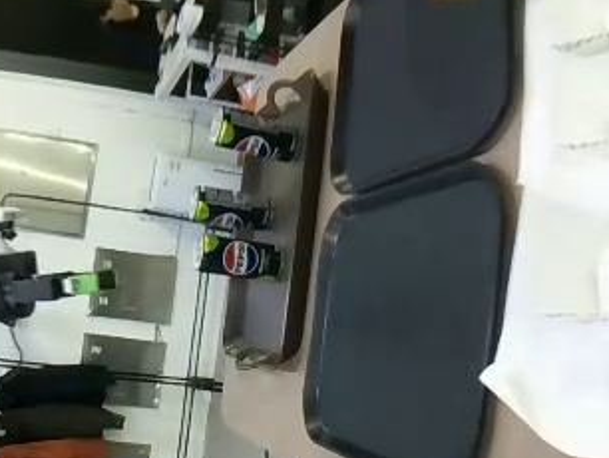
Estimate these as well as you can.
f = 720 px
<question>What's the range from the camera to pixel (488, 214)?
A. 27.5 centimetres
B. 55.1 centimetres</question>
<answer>B</answer>
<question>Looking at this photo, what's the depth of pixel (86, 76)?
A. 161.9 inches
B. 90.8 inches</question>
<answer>A</answer>
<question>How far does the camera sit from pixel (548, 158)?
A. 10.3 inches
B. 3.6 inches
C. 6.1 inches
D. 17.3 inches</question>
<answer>D</answer>
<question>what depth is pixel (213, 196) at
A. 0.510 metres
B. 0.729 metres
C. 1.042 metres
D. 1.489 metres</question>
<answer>C</answer>
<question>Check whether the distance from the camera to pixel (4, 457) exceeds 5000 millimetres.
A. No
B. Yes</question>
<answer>A</answer>
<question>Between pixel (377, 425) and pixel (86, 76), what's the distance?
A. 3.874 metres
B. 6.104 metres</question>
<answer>A</answer>
